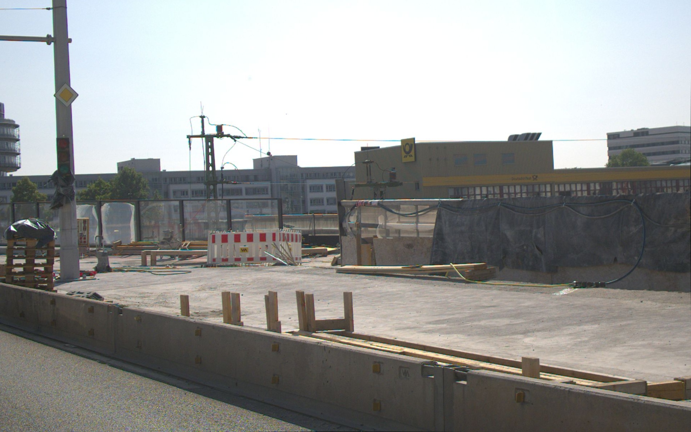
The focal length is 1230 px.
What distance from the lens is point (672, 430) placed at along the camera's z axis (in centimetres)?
583

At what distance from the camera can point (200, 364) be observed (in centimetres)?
1080

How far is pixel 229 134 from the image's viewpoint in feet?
200

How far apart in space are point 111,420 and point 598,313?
8273mm

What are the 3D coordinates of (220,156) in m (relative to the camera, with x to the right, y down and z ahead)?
(-6.03, -2.68, 60.76)

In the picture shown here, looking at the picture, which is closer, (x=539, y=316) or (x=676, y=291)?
(x=539, y=316)

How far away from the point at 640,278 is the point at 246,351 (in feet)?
36.9

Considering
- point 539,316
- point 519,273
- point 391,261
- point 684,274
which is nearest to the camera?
point 539,316

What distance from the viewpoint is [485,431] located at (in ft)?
23.0

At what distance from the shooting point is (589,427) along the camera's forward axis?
20.7 ft

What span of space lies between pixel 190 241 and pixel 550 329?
1209 inches

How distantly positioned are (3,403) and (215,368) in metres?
1.75

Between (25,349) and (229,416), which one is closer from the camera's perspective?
(229,416)

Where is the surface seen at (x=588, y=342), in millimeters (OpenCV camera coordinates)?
(2665, 1414, 13407)

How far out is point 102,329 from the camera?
13314 mm

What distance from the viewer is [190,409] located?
31.1 ft

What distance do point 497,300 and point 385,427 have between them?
10123 millimetres

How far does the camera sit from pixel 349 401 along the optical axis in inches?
334

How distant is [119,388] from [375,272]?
13.4 m

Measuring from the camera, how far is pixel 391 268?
23612mm

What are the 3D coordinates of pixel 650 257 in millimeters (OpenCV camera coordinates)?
(4766, 710, 19143)

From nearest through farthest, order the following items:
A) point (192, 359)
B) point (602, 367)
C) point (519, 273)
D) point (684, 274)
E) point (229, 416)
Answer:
point (229, 416) < point (192, 359) < point (602, 367) < point (684, 274) < point (519, 273)

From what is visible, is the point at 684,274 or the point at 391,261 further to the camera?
the point at 391,261
